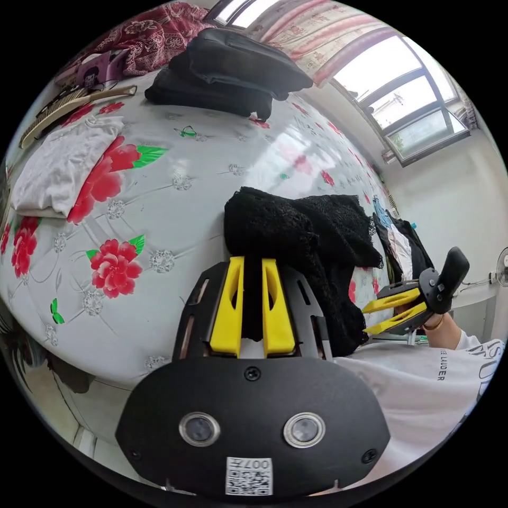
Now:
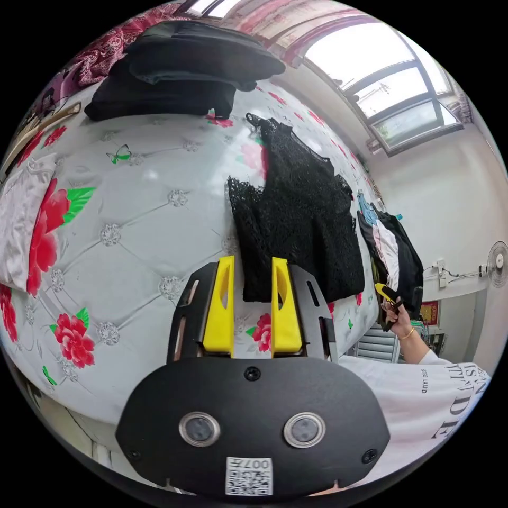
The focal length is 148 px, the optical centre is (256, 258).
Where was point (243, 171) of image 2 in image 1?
[281, 163]
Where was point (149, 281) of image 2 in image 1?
[213, 222]
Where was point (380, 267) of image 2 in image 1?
[395, 265]
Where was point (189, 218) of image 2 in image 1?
[246, 185]
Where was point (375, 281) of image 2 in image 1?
[391, 277]
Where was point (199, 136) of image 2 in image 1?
[246, 132]
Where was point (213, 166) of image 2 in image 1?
[260, 155]
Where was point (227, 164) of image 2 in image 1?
[270, 156]
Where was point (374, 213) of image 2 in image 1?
[389, 219]
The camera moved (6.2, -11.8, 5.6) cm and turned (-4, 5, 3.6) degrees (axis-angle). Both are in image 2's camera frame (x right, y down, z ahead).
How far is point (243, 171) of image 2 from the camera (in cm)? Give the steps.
Same point in image 1: (281, 163)
Lens distortion: too large to triangulate
Depth ≈ 35.5 cm
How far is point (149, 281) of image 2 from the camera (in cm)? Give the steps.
Same point in image 1: (213, 222)
Lens distortion: too large to triangulate
Depth ≈ 20.2 cm
